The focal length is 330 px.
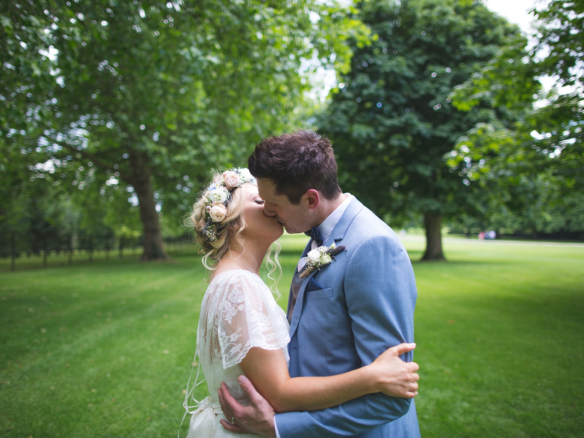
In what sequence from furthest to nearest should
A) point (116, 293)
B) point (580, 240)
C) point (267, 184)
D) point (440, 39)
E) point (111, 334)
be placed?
point (580, 240) → point (440, 39) → point (116, 293) → point (111, 334) → point (267, 184)

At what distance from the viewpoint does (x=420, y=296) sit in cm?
1023

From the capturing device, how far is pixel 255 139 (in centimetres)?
1571

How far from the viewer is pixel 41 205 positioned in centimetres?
1921

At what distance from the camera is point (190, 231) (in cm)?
236

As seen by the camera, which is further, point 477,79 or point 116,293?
point 116,293

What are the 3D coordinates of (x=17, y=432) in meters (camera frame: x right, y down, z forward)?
(-2.91, 2.26, 3.41)

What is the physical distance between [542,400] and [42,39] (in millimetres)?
8277

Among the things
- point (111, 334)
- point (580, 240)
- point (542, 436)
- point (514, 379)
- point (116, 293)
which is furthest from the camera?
point (580, 240)

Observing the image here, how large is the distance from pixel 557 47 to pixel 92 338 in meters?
10.2

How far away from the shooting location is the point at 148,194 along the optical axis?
18.0 metres

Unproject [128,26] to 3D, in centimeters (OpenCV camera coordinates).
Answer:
(-331, -391, 663)

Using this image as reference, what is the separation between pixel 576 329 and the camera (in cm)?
701

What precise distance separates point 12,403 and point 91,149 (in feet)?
50.4

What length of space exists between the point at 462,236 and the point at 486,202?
2418 inches

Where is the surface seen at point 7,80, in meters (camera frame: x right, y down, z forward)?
(-4.77, -2.32, 5.40)

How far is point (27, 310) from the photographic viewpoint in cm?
791

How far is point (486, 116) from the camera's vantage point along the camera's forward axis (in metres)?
14.8

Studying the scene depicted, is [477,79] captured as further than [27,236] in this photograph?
No

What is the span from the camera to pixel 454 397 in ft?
14.3

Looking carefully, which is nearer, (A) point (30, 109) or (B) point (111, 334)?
(B) point (111, 334)

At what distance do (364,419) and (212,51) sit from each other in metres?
7.73

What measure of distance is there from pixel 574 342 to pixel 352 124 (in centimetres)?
1258
